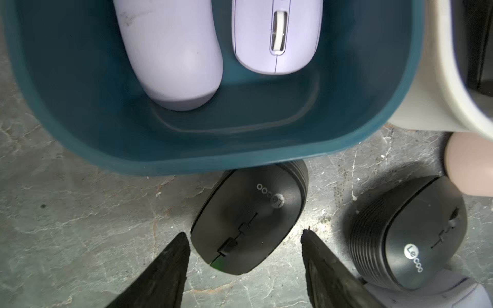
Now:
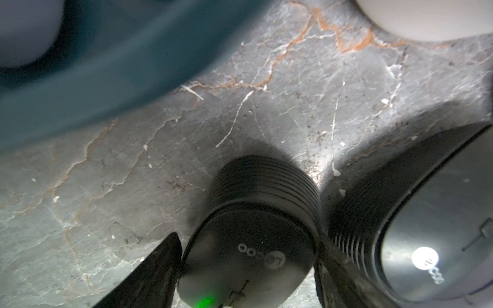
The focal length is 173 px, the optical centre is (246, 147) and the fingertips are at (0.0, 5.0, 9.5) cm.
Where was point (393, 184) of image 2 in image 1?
[389, 205]
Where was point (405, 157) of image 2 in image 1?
[395, 190]
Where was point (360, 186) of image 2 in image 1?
[369, 207]
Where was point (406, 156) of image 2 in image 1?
[395, 190]
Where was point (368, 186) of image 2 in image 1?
[374, 206]
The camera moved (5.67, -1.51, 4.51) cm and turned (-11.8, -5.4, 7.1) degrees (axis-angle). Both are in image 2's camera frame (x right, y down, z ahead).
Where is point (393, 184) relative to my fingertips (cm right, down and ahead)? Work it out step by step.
Match in image 1: (389, 205)
Lens distortion: small, but non-square pixels can throw off triangulation
Depth by eye ≈ 7.6 cm
Right of the camera = (x − centre x) × depth ÷ focal length = (393 − 246) × 7.6 ÷ 173 = 6.5 cm
Down from the camera = (y − centre y) × depth ÷ focal length = (184 − 147) × 7.6 ÷ 173 = 1.6 cm
Offset = (right, down, depth) − fingertips = (6.5, 1.6, 7.6) − (0.0, 5.0, 9.5) = (6.5, -3.4, -1.9) cm
Between the fingers? no
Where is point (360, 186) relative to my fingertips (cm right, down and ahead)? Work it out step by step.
Match in image 1: (369, 207)
Lens distortion: small
With the camera's turn undone = (369, 207) rotated by (11.8, 5.4, -7.1) degrees = (394, 155)
Parallax in x = 394 − 360 = 34 px
Pixels from centre = 394 − 246 = 148 px
Depth = (focal length × move right − pixels from centre × move ahead) ÷ parallax = (173 × 5.67 − 148 × 4.51) ÷ 34 = (980.91 − 667.48) ÷ 34 = 313.43 ÷ 34 = 9.2 cm
Right of the camera = (x − centre x) × depth ÷ focal length = (360 − 246) × 9.2 ÷ 173 = 6.1 cm
Down from the camera = (y − centre y) × depth ÷ focal length = (186 − 147) × 9.2 ÷ 173 = 2.1 cm
Offset = (right, down, depth) − fingertips = (6.1, 2.1, 9.2) − (0.0, 5.0, 9.5) = (6.1, -2.9, -0.3) cm
Between the fingers? no
